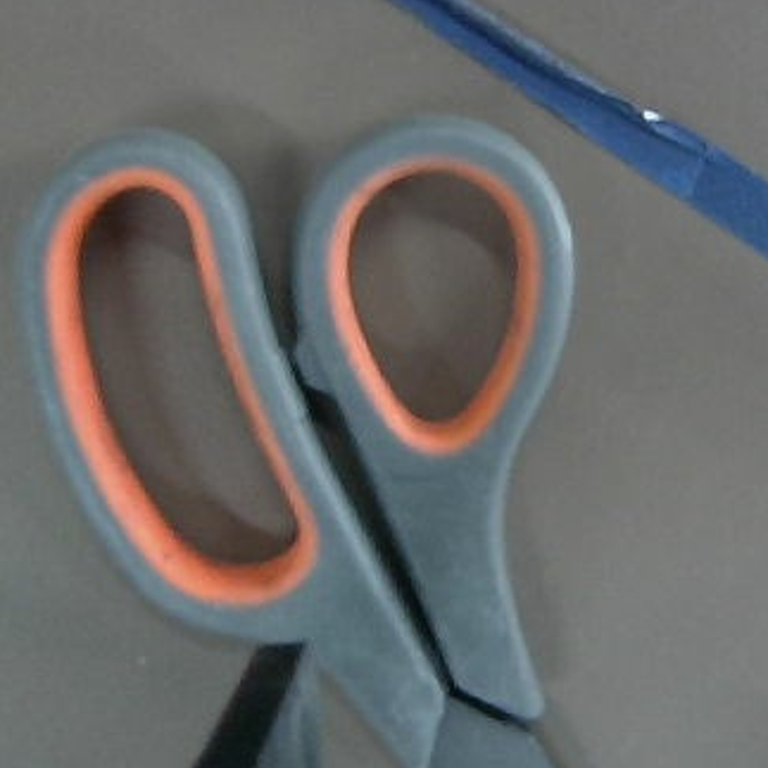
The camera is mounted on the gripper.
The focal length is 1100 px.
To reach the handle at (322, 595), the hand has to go left.
